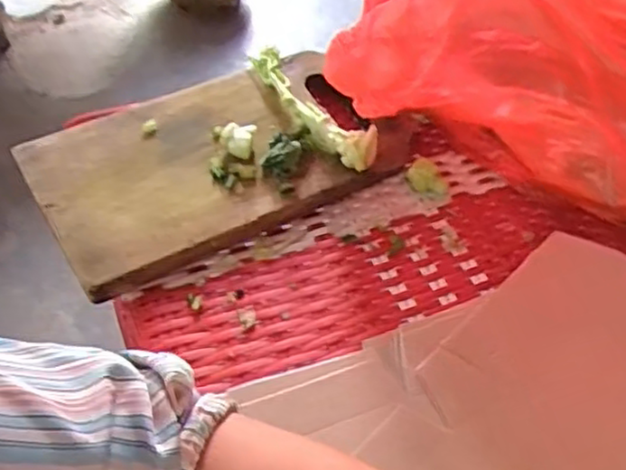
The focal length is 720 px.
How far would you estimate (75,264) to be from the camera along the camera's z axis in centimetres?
46.7

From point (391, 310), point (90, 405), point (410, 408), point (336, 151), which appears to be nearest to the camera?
point (90, 405)

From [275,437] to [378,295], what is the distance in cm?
19.3

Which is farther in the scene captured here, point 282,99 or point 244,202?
point 282,99

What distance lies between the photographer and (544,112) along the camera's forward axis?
485 mm

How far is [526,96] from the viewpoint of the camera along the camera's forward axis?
481 mm

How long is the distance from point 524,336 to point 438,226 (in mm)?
111

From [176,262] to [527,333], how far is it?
0.231 meters

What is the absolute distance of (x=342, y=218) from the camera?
20.73 inches

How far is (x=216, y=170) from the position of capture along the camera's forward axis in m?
0.520

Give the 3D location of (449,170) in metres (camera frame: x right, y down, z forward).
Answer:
(0.106, -0.050, 0.563)

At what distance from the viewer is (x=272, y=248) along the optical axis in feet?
1.659

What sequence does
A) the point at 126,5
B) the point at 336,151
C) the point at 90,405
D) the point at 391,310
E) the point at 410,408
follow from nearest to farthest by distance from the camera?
the point at 90,405
the point at 410,408
the point at 391,310
the point at 336,151
the point at 126,5

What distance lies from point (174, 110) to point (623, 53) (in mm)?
321

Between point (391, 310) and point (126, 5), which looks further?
point (126, 5)

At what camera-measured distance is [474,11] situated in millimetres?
463

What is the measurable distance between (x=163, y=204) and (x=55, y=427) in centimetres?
25.0

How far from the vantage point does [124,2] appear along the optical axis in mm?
1781

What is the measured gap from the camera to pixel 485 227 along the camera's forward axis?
52.9cm

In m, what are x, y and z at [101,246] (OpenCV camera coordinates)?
(-0.138, 0.007, 0.475)

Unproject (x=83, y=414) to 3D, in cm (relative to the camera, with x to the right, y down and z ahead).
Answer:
(-8.7, 6.8, 27.6)

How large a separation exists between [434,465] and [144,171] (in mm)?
278

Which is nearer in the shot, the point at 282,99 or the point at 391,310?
the point at 391,310
